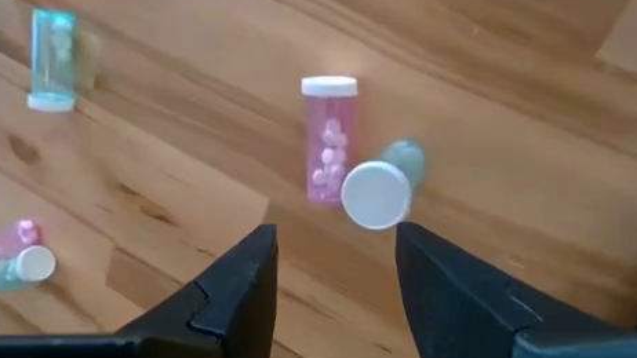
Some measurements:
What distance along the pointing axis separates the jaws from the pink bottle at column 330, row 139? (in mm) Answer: 132 mm
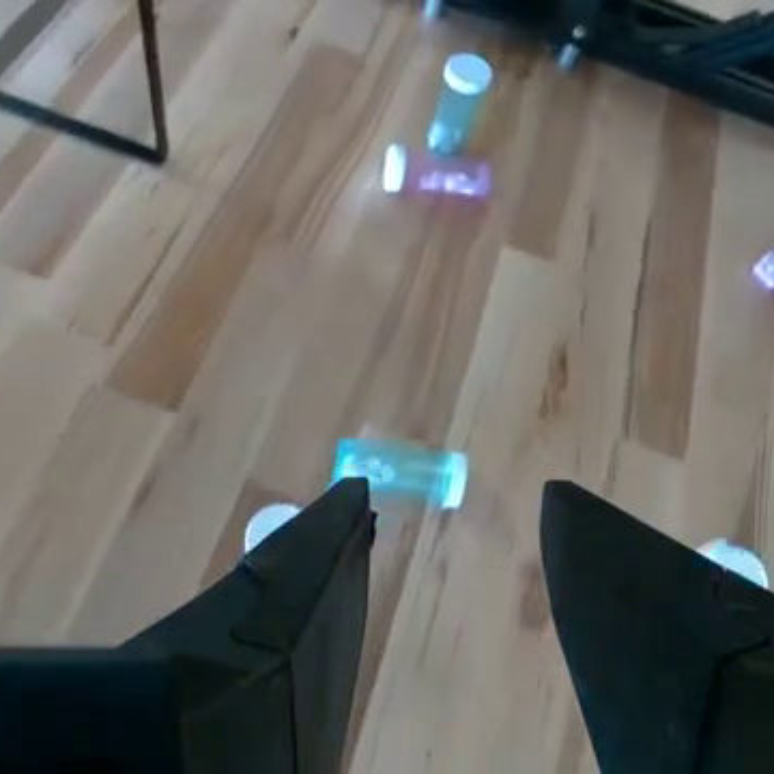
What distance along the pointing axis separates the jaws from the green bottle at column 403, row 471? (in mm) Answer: 216 mm
